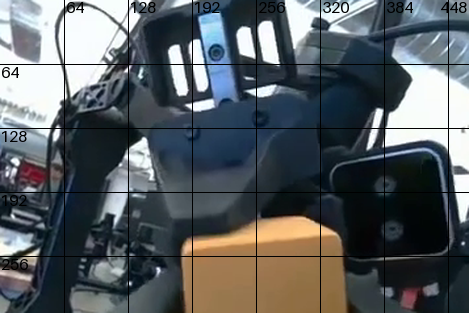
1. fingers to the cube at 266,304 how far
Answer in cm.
2.7
